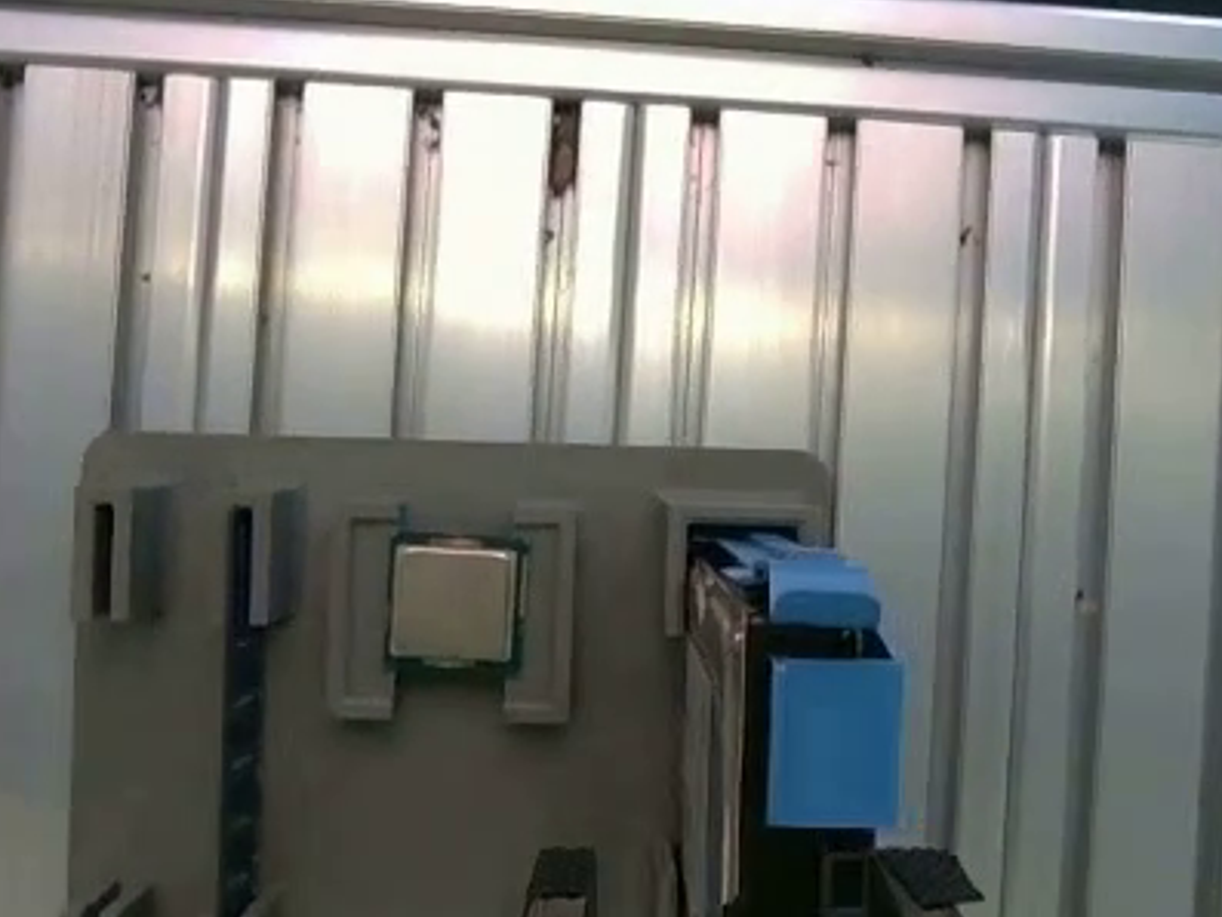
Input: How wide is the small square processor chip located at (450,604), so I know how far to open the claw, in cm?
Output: 3
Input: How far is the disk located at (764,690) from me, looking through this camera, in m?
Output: 0.19
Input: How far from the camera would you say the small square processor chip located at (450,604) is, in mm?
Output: 326
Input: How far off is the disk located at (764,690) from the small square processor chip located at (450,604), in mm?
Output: 153
